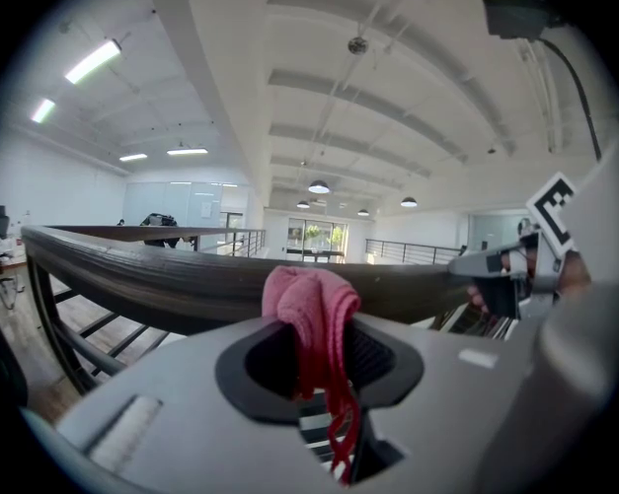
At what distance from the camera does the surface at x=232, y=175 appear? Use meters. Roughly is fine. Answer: 4.09 m
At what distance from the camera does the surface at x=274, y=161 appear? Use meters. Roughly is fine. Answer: 4.51 m
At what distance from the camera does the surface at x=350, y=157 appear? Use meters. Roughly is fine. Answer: 4.13 m
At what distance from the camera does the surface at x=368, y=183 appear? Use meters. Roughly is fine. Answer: 5.76 m
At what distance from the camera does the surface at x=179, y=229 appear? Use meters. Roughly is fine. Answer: 0.90 m
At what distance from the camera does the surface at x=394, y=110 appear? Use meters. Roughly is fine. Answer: 2.09 m
